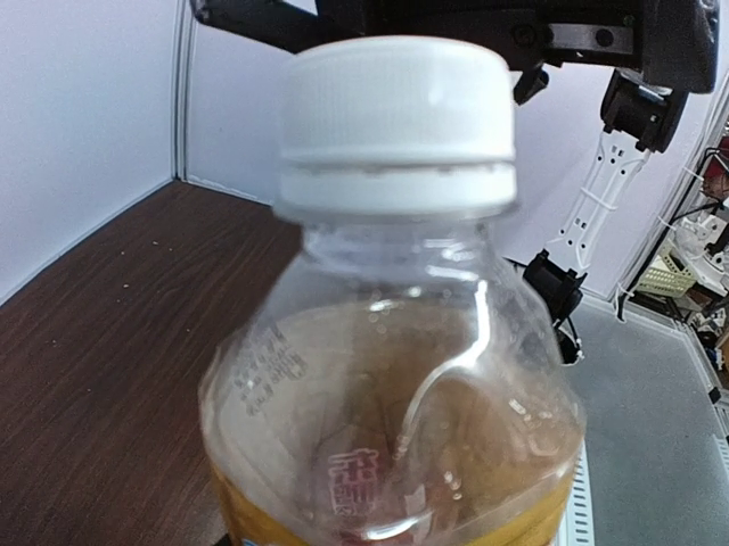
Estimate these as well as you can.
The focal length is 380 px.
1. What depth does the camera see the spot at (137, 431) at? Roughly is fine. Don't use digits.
Thirteen inches
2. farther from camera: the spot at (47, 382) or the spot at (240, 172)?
The spot at (240, 172)
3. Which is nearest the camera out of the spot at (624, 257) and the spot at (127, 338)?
The spot at (127, 338)
